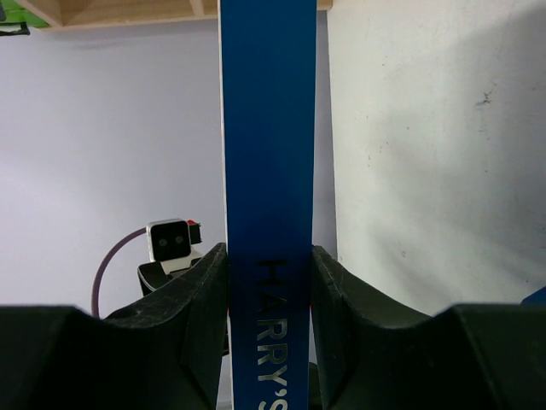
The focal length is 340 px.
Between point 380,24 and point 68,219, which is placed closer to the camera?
point 380,24

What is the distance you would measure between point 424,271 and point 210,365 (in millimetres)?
270

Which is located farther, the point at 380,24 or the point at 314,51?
the point at 380,24

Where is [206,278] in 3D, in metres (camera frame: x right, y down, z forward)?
(-0.019, 0.022, 0.100)

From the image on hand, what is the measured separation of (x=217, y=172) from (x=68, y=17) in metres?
0.330

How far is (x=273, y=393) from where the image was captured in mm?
143

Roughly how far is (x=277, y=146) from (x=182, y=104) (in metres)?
0.541

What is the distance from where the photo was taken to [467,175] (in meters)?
0.235

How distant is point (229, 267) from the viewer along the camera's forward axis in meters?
0.127

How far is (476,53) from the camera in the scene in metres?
0.213

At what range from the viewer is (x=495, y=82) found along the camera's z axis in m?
0.200

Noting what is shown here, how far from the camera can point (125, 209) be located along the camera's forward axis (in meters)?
0.642

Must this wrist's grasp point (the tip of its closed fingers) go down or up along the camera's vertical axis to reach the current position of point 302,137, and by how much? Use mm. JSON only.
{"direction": "up", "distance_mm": 42}

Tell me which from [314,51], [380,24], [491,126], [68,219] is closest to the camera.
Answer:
[314,51]

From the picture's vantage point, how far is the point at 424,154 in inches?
11.46

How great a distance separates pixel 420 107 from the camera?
0.290 meters

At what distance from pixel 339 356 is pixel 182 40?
0.626 meters

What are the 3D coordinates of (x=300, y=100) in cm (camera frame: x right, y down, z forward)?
(1.0, -3.5, 11.5)

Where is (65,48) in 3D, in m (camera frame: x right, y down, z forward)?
(-0.353, -0.267, 0.570)

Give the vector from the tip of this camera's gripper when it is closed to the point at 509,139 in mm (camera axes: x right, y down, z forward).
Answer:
(142, -56, 44)

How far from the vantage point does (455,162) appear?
24.8 cm

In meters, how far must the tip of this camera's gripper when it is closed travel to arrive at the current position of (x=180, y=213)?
0.533

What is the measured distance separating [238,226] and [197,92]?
54.0cm

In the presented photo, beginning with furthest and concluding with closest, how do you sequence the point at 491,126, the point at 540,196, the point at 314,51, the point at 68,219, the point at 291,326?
the point at 68,219 > the point at 491,126 > the point at 540,196 > the point at 291,326 > the point at 314,51

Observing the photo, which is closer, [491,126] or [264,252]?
[264,252]

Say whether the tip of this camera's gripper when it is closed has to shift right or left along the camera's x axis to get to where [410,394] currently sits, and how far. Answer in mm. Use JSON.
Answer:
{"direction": "right", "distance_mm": 21}
